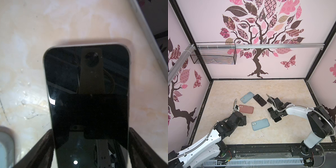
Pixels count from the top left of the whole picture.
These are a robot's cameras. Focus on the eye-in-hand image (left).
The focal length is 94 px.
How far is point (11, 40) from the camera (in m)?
0.085
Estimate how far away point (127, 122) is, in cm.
8.5
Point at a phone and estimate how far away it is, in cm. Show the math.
Pixel: (86, 87)
Edges: (49, 105), (128, 105)
Span in the image = 128 - 49 = 79 px
Actual span ~ 7.0 cm
Distance = focal length * actual span / span in the image = 94 * 7.0 / 79 = 8.3 cm
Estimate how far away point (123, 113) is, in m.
0.084
